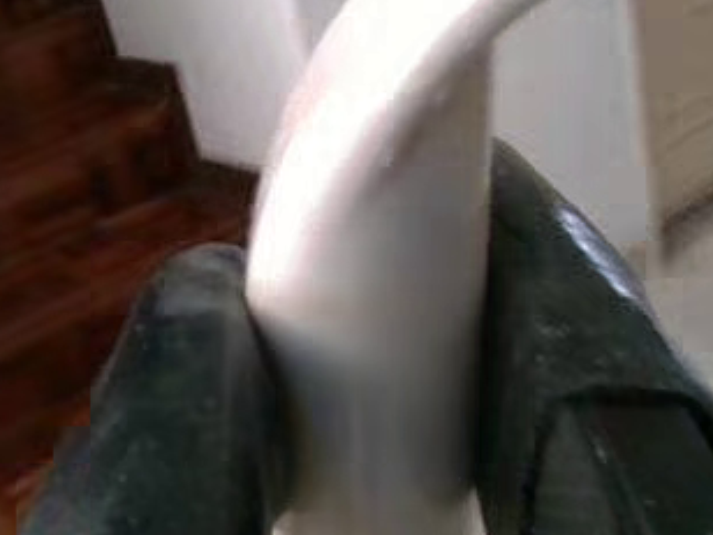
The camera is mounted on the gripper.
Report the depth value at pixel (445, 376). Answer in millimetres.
Around 79 millimetres.
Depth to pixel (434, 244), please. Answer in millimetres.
About 72 millimetres from the camera.
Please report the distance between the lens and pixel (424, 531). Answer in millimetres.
Estimated at 89 millimetres.
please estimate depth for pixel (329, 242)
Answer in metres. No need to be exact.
That's 0.07 metres.
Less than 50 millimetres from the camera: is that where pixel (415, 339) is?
Nope.
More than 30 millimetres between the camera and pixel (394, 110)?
Yep.
